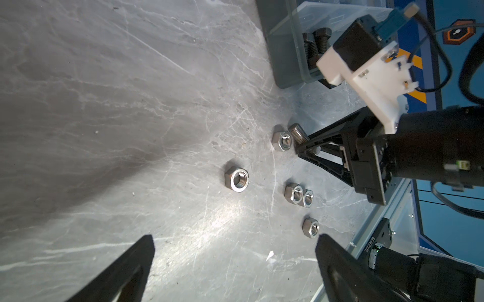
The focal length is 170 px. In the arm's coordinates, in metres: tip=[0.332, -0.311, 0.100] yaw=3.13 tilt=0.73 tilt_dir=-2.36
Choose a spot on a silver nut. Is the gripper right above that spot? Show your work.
Silver nut: pixel (236, 174)
Going straight down, the gripper lands at: (191, 206)
Gap right in the image: about 0.047 m
Gap up in the image: about 0.027 m
Image right, in the arm's axes = (cos(yaw), sin(yaw)) = (cos(3.13), sin(3.13)) = (-1.000, 0.012)
Image up, in the arm's axes = (-sin(yaw), cos(yaw)) = (-0.012, -1.000)
Move = gap right * image right + gap up * image up = 0.047 * (-1.000, 0.012) + 0.027 * (-0.012, -1.000) = (-0.047, -0.026) m
Target = tip + move = (0.332, -0.311) + (-0.047, -0.026) = (0.285, -0.337) m
Distance to move = sqrt((-0.047)^2 + (-0.026)^2) = 0.054 m
Lined up (within 0.02 m)? 0.054 >= 0.02, so no
